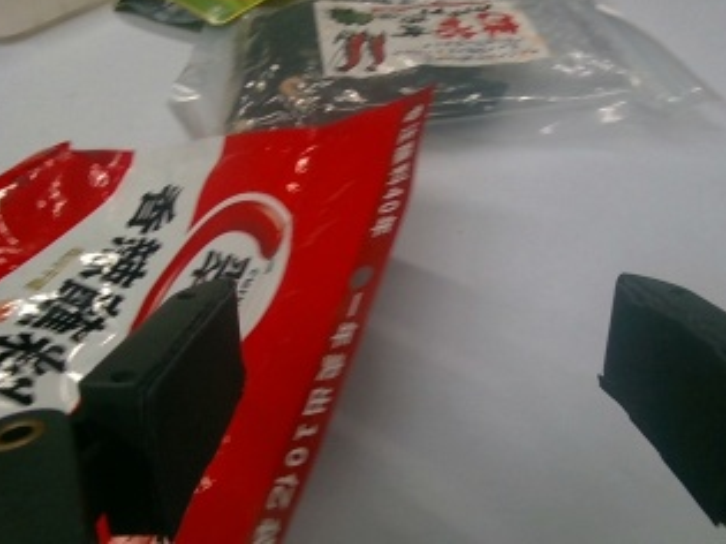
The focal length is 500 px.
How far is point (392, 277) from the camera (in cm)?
20.2
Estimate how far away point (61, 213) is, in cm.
23.1
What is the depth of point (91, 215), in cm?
23.3
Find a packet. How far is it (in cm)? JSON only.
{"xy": [512, 51], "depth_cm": 26.4}
